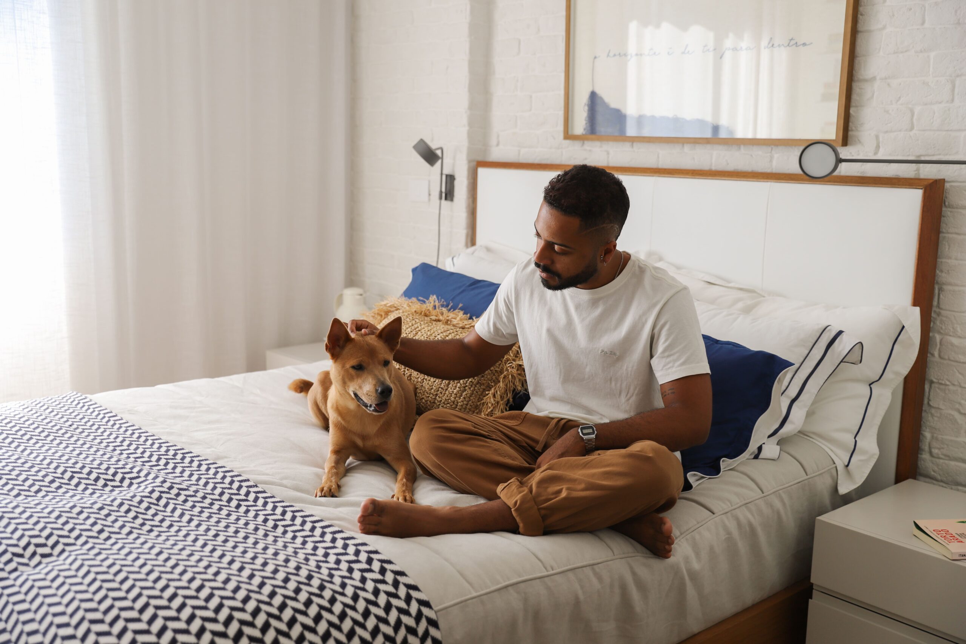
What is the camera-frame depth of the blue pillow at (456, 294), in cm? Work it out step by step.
Edges: (411, 279), (491, 301)
Actual size across the line of sight ≈ 26.9 cm
Size in the image = √((491 - 411)² + (301 - 279)²) = 83 px
Focal length ≈ 800 px
Depth = focal length · actual size / size in the image = 800 · 26.9 / 83 = 259.3 cm
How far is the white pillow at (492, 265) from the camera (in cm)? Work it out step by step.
Edges: (445, 268), (529, 255)
Actual size across the line of sight ≈ 30.9 cm
Size in the image = √((529 - 445)² + (268 - 255)²) = 85 px
Depth = focal length · actual size / size in the image = 800 · 30.9 / 85 = 290.8 cm
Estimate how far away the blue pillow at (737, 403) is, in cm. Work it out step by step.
Edges: (714, 337), (686, 491)
Actual size across the line of sight ≈ 36.7 cm
Size in the image = √((714 - 686)² + (491 - 337)²) = 157 px
Depth = focal length · actual size / size in the image = 800 · 36.7 / 157 = 187.0 cm
